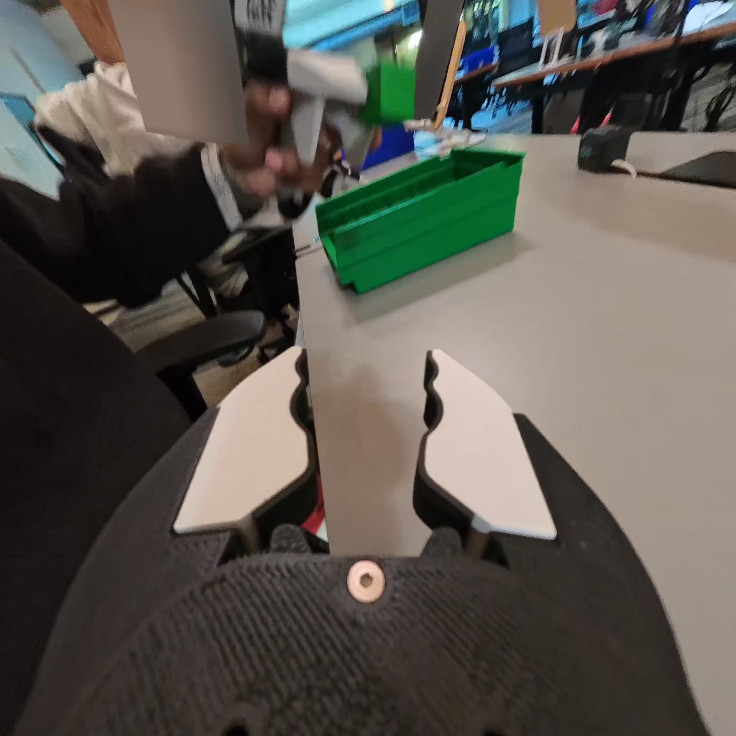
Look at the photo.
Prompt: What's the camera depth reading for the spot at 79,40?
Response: 3.89 meters

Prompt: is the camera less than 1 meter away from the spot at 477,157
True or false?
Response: True

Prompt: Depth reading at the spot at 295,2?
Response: 4.45 meters

